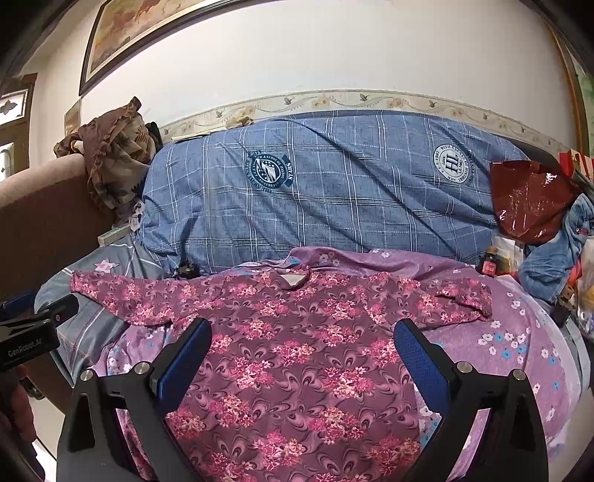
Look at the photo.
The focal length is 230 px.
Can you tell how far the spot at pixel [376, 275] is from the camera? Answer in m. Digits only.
0.515

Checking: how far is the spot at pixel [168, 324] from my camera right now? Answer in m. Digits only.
0.435

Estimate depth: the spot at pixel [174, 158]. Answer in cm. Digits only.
66.0

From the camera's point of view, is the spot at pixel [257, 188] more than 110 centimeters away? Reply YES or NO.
NO

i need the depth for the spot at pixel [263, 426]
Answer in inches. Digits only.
9.5

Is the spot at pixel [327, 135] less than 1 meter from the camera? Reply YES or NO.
YES

